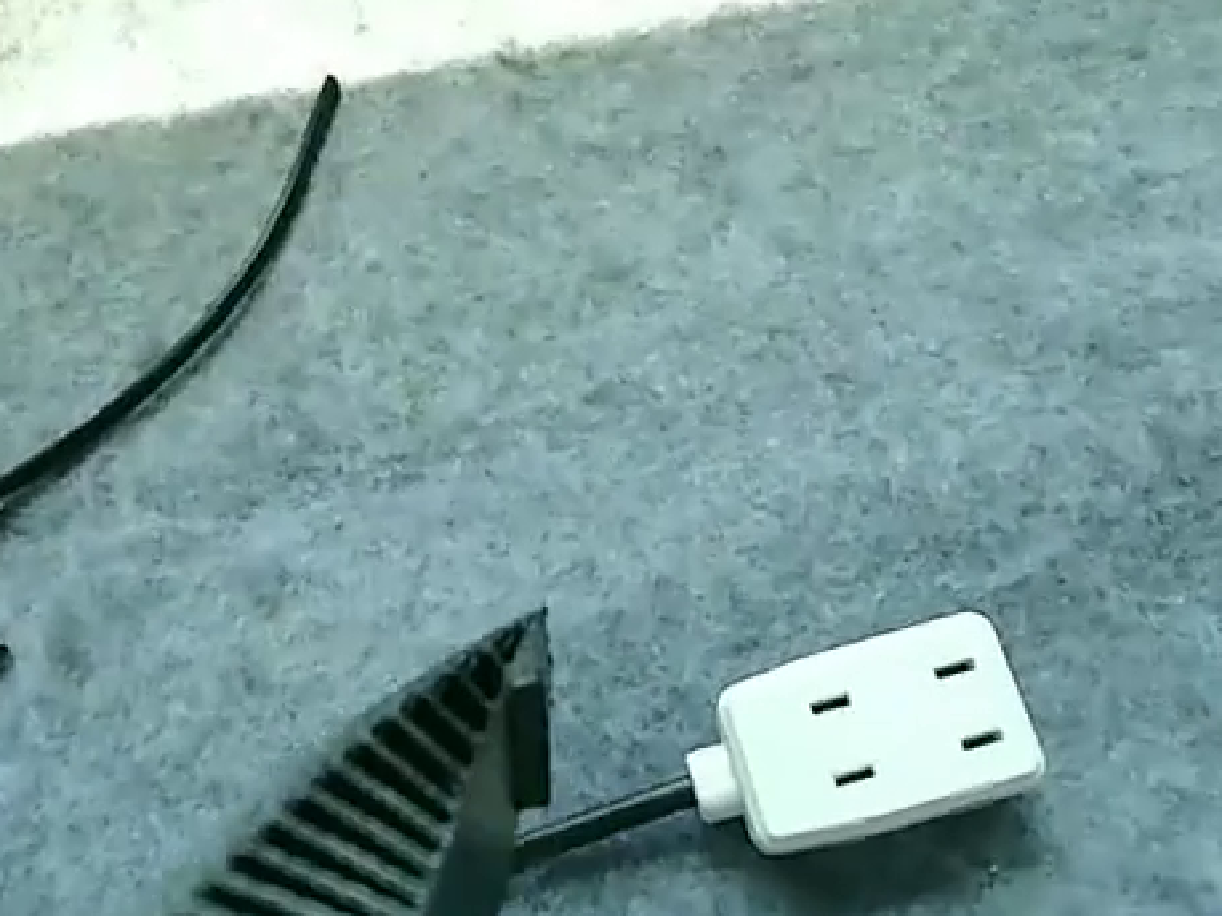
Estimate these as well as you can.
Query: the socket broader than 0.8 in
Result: yep
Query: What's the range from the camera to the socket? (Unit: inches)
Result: By my estimate, the socket is 7.9 in from the camera.
